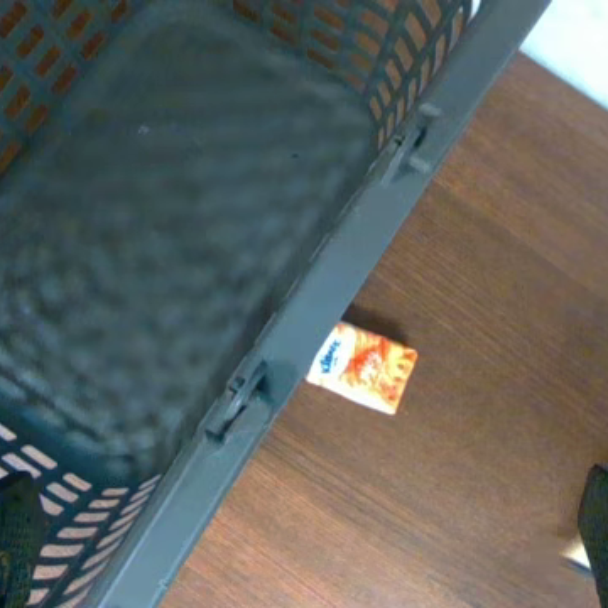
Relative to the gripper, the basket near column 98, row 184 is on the left.
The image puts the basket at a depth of 433 mm.
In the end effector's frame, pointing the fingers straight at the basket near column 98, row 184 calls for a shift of 172 mm to the left and 33 mm down.
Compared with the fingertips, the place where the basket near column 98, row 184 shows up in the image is higher.
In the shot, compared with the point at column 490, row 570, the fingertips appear higher.
